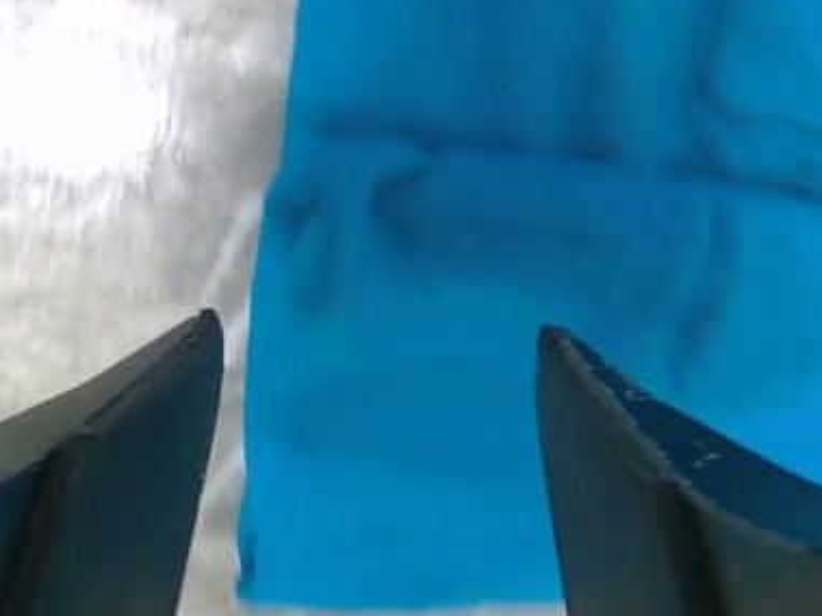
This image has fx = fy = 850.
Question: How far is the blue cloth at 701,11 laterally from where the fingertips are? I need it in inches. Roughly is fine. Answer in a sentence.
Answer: The lateral shift required before the jaws line up with the blue cloth at 701,11 is 3 inches right.

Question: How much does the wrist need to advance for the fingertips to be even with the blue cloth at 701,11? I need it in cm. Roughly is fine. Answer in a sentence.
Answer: Depth-wise, along the approach, the blue cloth at 701,11 lies in front of the fingers by 9 centimeters.

